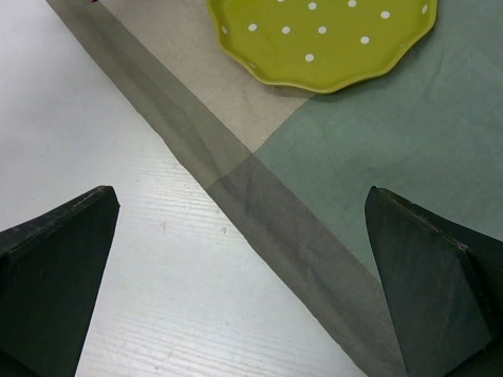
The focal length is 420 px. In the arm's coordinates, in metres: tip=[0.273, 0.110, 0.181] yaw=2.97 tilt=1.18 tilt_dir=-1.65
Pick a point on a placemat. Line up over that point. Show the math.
Placemat: pixel (496, 96)
Going straight down, the gripper lands at: (294, 235)
Error right in the picture ≈ 0.155 m
Error up in the picture ≈ 0.098 m
Picture right, in the arm's axes = (cos(yaw), sin(yaw)) = (cos(2.97), sin(2.97)) = (-0.985, 0.171)
Picture up, in the arm's axes = (-sin(yaw), cos(yaw)) = (-0.171, -0.985)
Move = error right · picture right + error up · picture up = 0.155 · (-0.985, 0.171) + 0.098 · (-0.171, -0.985) = (-0.169, -0.070) m
Goal = tip + move = (0.273, 0.110) + (-0.169, -0.070) = (0.104, 0.040) m
Distance to move = √((-0.169)² + (-0.070)²) = 0.183 m
Lined up to begin with (within 0.02 m)? 0.183 ≥ 0.02, so no
